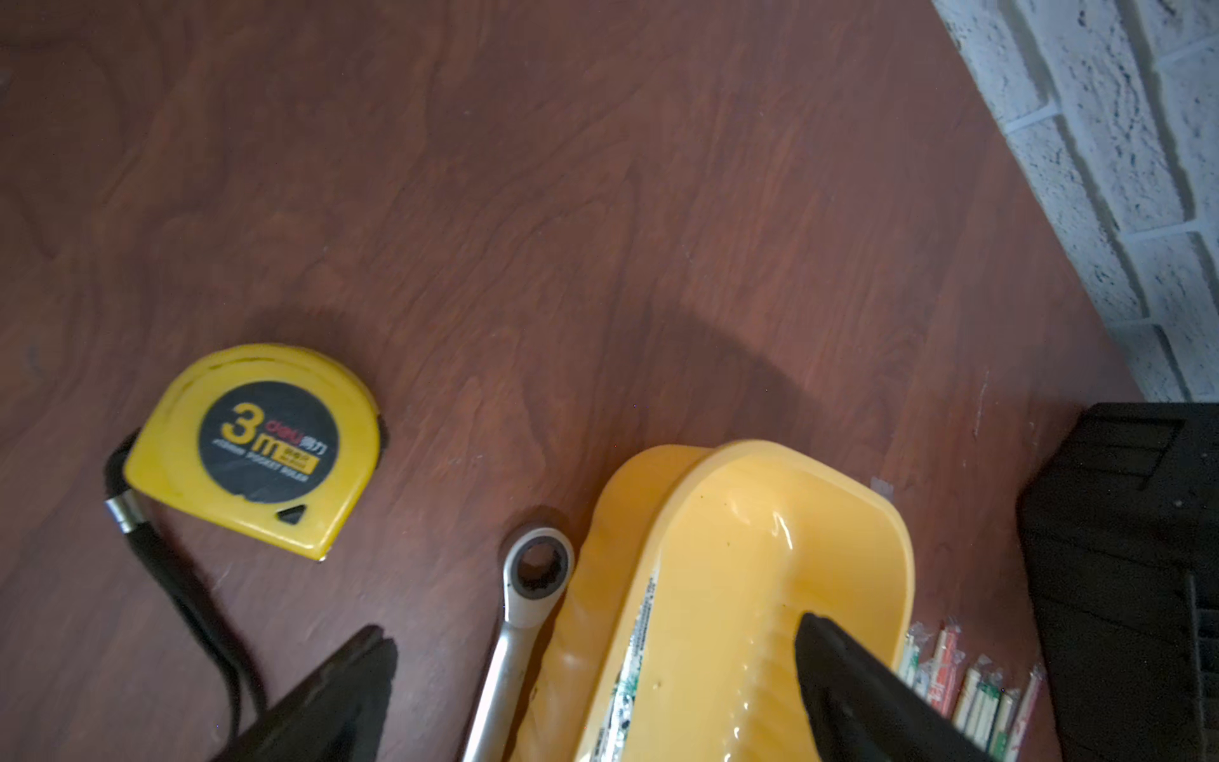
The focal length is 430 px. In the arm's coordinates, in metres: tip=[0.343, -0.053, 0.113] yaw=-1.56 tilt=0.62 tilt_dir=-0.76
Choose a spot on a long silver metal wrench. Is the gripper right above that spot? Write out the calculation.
Long silver metal wrench: pixel (535, 583)
Going straight down, the gripper lands at: (501, 503)
Gap right in the picture: about 0.015 m
Gap up in the picture: about -0.034 m
Picture right, in the arm's axes = (cos(yaw), sin(yaw)) = (cos(-1.56), sin(-1.56)) = (0.011, -1.000)
Picture up, in the arm's axes = (-sin(yaw), cos(yaw)) = (1.000, 0.011)
Move = gap right * picture right + gap up * picture up = 0.015 * (0.011, -1.000) + (-0.034) * (1.000, 0.011) = (-0.034, -0.015) m
New position = tip + move = (0.343, -0.053) + (-0.034, -0.015) = (0.309, -0.068) m
Length of the move = sqrt((-0.034)^2 + (-0.015)^2) = 0.037 m
Lined up (within 0.02 m)? 0.037 >= 0.02, so no
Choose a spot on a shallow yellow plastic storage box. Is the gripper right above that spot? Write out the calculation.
Shallow yellow plastic storage box: pixel (768, 541)
Going straight down, the gripper lands at: (501, 503)
Gap right in the picture: about 0.156 m
Gap up in the picture: about -0.041 m
Picture right, in the arm's axes = (cos(yaw), sin(yaw)) = (cos(-1.56), sin(-1.56)) = (0.011, -1.000)
Picture up, in the arm's axes = (-sin(yaw), cos(yaw)) = (1.000, 0.011)
Move = gap right * picture right + gap up * picture up = 0.156 * (0.011, -1.000) + (-0.041) * (1.000, 0.011) = (-0.039, -0.156) m
New position = tip + move = (0.343, -0.053) + (-0.039, -0.156) = (0.304, -0.209) m
Length of the move = sqrt((-0.039)^2 + (-0.156)^2) = 0.161 m
Lined up (within 0.02 m)? 0.161 >= 0.02, so no
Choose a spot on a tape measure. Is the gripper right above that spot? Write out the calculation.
Tape measure: pixel (260, 442)
Going straight down, the gripper lands at: (501, 503)
Gap right in the picture: about -0.076 m
Gap up in the picture: about 0.034 m
Picture right, in the arm's axes = (cos(yaw), sin(yaw)) = (cos(-1.56), sin(-1.56)) = (0.011, -1.000)
Picture up, in the arm's axes = (-sin(yaw), cos(yaw)) = (1.000, 0.011)
Move = gap right * picture right + gap up * picture up = -0.076 * (0.011, -1.000) + 0.034 * (1.000, 0.011) = (0.033, 0.076) m
New position = tip + move = (0.343, -0.053) + (0.033, 0.076) = (0.376, 0.023) m
Length of the move = sqrt(0.033^2 + 0.076^2) = 0.083 m
Lined up (within 0.02 m)? 0.083 >= 0.02, so no
